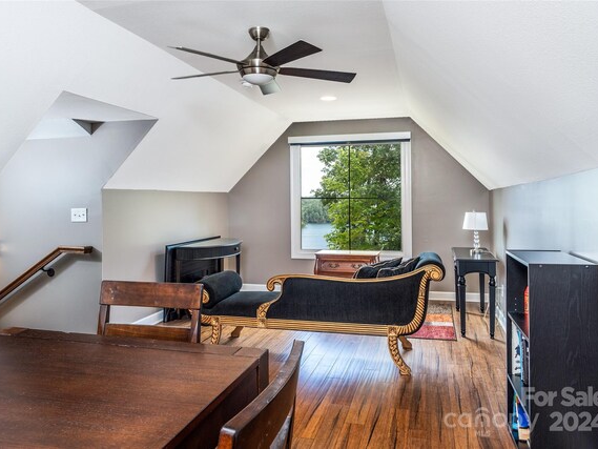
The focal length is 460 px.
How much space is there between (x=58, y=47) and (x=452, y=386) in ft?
10.6

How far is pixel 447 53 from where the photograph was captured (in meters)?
2.20

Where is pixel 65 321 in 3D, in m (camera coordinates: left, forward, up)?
(2.18, 4.32, -0.91)

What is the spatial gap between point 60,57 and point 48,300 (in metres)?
2.61

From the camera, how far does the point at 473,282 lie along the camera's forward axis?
590 cm

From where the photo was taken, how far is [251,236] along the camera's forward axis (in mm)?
6644

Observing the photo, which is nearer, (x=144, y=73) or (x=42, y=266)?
(x=144, y=73)

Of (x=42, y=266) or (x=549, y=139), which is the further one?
(x=42, y=266)

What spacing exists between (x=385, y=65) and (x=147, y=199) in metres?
2.68

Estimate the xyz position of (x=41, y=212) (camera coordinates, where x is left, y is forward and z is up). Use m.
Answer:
(2.45, 4.38, 0.11)

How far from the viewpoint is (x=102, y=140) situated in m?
4.15

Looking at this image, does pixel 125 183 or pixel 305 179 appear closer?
pixel 125 183

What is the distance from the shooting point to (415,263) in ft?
11.9

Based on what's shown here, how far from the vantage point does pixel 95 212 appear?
13.8 feet

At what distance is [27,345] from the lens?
1.53 m

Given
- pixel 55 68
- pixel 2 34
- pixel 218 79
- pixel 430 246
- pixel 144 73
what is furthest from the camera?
pixel 430 246

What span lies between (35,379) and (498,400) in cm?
267

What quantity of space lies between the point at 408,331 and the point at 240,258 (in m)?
3.54

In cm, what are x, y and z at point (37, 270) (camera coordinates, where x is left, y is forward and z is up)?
(242, 426, -43)

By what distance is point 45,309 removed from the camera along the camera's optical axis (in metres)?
4.38

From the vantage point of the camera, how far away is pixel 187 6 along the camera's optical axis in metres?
2.56

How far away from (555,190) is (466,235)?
332 centimetres

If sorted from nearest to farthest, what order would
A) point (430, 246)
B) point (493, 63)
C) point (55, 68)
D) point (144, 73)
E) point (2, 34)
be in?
point (493, 63)
point (2, 34)
point (55, 68)
point (144, 73)
point (430, 246)
